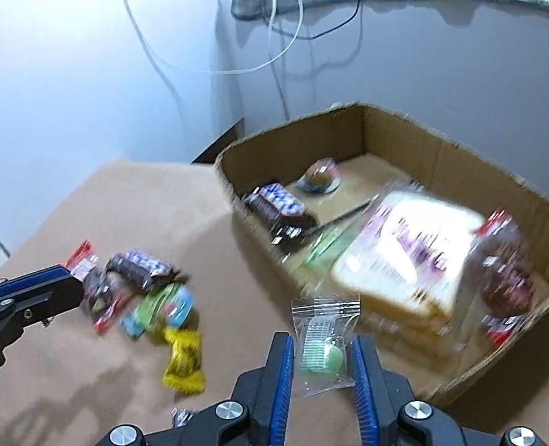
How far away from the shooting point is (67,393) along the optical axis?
21.3 cm

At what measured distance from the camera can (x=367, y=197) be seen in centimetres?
30.3

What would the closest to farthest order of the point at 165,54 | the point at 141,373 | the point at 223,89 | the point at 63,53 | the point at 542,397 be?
the point at 542,397 < the point at 141,373 < the point at 63,53 < the point at 165,54 < the point at 223,89

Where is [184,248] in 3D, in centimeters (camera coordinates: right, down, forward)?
(-8.3, 2.2, 31.2)

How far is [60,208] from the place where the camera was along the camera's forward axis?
0.439 m

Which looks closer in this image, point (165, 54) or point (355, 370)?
point (355, 370)

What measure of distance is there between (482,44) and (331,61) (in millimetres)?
305

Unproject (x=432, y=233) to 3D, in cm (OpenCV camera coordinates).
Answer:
(10.2, 0.5, 20.8)

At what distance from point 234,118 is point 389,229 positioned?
68.7 centimetres

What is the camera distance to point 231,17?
680 millimetres

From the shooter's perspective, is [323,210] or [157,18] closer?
[323,210]

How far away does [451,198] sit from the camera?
27.2cm

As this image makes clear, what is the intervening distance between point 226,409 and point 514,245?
0.579 ft

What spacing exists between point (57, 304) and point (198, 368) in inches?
4.00

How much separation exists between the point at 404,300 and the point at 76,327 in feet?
0.881

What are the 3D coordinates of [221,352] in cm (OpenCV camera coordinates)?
(-3.8, 8.7, 22.3)

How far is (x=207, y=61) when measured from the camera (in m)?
0.692

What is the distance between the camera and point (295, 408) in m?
0.184

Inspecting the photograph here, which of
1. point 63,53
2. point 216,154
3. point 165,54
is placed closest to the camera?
point 63,53

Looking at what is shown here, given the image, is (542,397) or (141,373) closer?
(542,397)

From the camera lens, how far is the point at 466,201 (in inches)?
10.07

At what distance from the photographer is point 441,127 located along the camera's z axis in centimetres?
62.2

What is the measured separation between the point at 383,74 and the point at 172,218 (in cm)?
50.4
